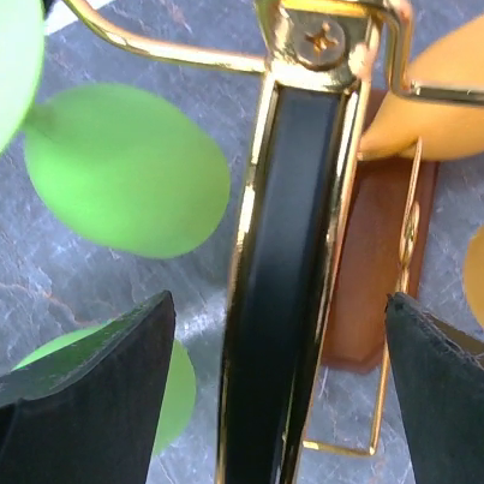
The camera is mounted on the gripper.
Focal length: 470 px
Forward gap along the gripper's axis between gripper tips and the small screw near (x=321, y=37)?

About 2.3cm.

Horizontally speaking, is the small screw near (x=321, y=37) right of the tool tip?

Yes.

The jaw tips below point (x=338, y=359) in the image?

No.

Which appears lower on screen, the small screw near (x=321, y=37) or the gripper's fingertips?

The gripper's fingertips.

